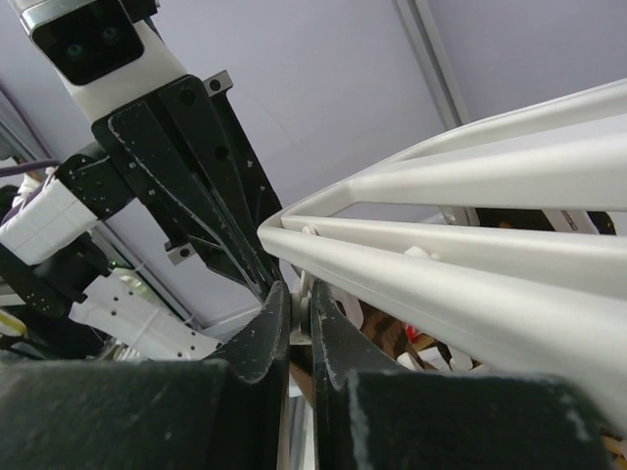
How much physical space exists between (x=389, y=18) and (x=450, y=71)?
0.118 m

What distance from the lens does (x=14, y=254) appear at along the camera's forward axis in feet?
1.438

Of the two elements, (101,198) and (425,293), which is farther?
(101,198)

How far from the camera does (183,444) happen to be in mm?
29

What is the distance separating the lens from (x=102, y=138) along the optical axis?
0.200m

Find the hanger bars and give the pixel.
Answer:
(470,255)

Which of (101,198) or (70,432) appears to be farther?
(101,198)

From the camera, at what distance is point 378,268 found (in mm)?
103

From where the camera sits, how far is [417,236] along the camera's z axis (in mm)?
108

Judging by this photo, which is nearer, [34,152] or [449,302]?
[449,302]

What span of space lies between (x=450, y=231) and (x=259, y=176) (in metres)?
0.157

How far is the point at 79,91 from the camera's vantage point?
0.187 metres

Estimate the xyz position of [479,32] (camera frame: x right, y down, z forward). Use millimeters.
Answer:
(243, -307, 551)

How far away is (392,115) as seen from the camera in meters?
0.624

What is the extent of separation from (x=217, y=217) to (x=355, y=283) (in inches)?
3.93

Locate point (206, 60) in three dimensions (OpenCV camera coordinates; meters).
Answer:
(-0.174, -0.286, 0.596)

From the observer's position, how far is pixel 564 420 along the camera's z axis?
0.030m

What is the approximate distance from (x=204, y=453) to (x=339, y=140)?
660 millimetres
